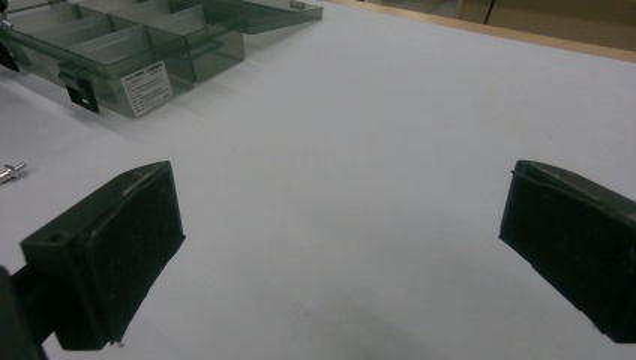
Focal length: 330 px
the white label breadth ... 3.2 centimeters.
